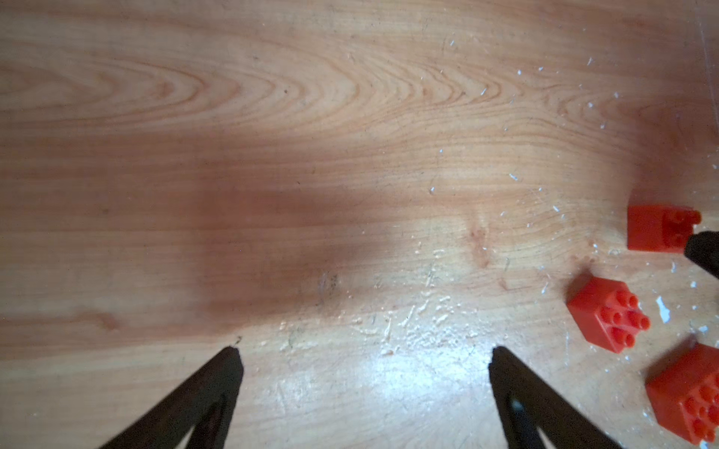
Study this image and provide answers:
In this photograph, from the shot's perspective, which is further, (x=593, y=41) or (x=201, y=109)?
(x=593, y=41)

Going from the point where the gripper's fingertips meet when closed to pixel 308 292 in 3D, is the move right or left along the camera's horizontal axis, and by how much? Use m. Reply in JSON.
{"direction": "left", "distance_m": 0.031}

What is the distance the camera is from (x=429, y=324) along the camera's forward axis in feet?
0.51

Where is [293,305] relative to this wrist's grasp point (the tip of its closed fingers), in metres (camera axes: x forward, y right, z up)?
(0.045, -0.039, 0.005)

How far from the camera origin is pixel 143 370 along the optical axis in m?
0.12

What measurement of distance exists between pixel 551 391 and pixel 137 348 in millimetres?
175

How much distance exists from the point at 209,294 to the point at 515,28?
25.3 centimetres

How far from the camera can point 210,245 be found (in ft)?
0.44

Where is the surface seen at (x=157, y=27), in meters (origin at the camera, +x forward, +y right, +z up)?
(0.133, -0.109, 0.095)

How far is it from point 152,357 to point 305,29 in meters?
0.19

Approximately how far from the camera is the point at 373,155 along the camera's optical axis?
15.3cm

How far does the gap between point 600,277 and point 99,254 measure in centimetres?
30.8

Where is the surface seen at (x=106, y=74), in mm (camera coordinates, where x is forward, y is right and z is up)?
(128, -130, 68)

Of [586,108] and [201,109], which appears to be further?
[586,108]

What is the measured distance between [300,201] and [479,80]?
0.14m

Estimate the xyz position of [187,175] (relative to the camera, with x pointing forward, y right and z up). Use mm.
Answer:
(133, -92, 21)

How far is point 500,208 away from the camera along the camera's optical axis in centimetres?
16.8

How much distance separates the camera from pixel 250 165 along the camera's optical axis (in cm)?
13.9

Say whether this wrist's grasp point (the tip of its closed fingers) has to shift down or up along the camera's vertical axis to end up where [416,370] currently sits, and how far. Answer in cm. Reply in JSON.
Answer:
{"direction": "down", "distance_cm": 3.6}

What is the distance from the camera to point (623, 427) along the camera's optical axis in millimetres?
178

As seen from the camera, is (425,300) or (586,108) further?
(586,108)

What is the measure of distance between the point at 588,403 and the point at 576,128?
0.18 metres

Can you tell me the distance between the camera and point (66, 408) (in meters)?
0.12

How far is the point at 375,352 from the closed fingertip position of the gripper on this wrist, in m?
0.06

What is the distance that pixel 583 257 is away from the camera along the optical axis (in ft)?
0.59
